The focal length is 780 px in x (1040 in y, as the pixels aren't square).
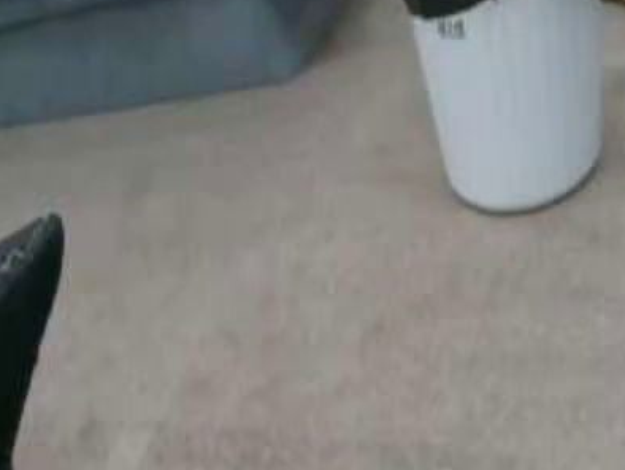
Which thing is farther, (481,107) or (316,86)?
(316,86)

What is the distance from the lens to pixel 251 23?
4.505ft

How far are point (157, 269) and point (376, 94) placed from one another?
41.4 cm

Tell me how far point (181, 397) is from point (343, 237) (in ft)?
0.87

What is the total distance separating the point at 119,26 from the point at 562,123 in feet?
2.95

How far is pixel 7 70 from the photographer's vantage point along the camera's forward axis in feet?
5.33

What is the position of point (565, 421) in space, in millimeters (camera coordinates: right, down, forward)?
(228, 126, 697)

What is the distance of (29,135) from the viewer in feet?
5.30

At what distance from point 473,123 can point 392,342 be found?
217 millimetres

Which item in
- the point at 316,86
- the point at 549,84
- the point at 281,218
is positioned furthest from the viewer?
the point at 316,86

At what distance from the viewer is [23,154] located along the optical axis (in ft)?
5.11

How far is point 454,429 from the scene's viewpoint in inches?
28.68

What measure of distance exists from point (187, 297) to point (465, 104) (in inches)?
15.67

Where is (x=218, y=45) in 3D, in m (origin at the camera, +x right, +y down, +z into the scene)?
(-0.169, -0.257, 1.418)

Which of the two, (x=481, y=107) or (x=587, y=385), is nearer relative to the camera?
(x=587, y=385)

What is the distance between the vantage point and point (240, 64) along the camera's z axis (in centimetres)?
142.4

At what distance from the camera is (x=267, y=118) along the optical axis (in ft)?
4.33

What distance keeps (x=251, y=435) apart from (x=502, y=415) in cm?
25.4

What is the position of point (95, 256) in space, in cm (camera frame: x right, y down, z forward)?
(-32.5, 2.5, 117.1)

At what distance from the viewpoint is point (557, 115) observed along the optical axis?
34.37 inches

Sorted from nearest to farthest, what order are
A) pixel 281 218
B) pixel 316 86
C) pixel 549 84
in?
1. pixel 549 84
2. pixel 281 218
3. pixel 316 86

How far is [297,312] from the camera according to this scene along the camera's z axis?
927 millimetres
